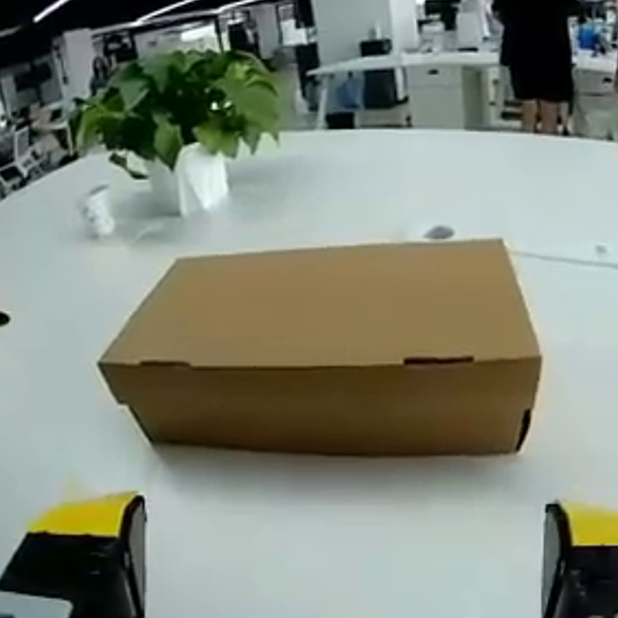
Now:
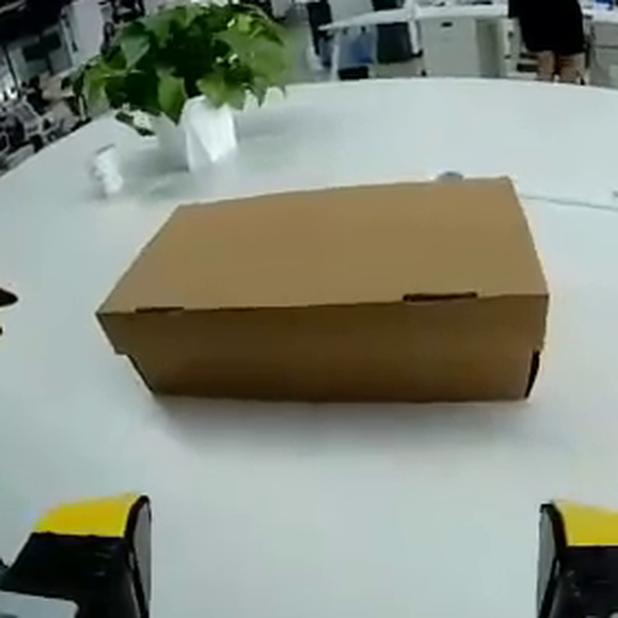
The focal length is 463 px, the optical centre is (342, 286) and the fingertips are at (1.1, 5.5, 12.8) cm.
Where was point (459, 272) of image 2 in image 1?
[454, 335]
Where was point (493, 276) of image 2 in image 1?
[487, 339]
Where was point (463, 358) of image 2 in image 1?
[458, 416]
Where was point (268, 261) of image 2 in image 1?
[271, 320]
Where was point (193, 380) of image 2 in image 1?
[195, 431]
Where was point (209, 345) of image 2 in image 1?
[212, 398]
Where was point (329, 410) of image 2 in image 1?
[329, 463]
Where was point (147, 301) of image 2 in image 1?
[151, 354]
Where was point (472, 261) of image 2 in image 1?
[467, 324]
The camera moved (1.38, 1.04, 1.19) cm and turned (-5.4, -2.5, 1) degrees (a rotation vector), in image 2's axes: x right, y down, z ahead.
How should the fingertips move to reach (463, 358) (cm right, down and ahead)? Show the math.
Same point in image 1: (458, 416)
Lens distortion: too large to triangulate
Depth by eye ≈ 26.9 cm
Right of the camera ≈ 7.3 cm
Down from the camera ≈ 4.3 cm
Offset = (right, down, depth) - fingertips = (7.3, 4.3, 26.9) - (1.1, 5.5, 12.8) = (6.2, -1.2, 14.1) cm
Would the fingertips close on that exact spot? no
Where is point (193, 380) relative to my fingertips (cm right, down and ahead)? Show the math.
Same point in image 1: (195, 431)
Lens distortion: too large to triangulate
Depth by eye ≈ 32.6 cm
Right of the camera ≈ -11.0 cm
Down from the camera ≈ 6.9 cm
Offset = (right, down, depth) - fingertips = (-11.0, 6.9, 32.6) - (1.1, 5.5, 12.8) = (-12.1, 1.4, 19.8) cm
Would the fingertips close on that exact spot? no
